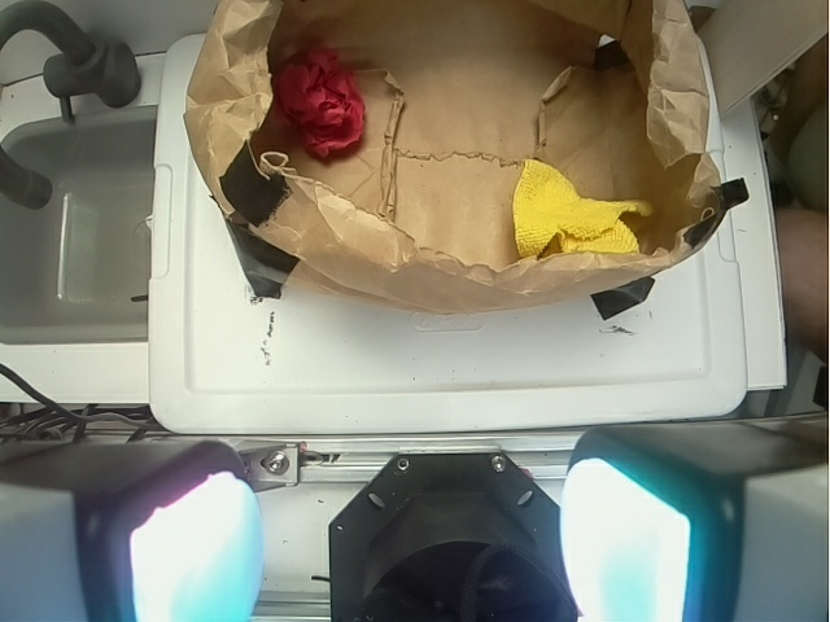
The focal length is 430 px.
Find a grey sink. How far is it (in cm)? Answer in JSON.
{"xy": [71, 246], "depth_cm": 34.8}
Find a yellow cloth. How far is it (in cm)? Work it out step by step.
Pixel: (564, 213)
Edges: (512, 203), (637, 247)
Apparent size = √((637 − 512)² + (247 − 203)²) = 133 px
Actual size ≈ 7.2 cm
Depth = focal length × actual size ÷ apparent size = 430 × 7.2 ÷ 133 = 23.3 cm
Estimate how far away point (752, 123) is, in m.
0.296
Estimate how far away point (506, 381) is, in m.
0.282
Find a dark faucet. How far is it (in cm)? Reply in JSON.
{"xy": [77, 58], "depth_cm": 27.7}
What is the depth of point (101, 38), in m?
0.287
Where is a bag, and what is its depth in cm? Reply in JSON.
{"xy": [428, 272], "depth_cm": 16.2}
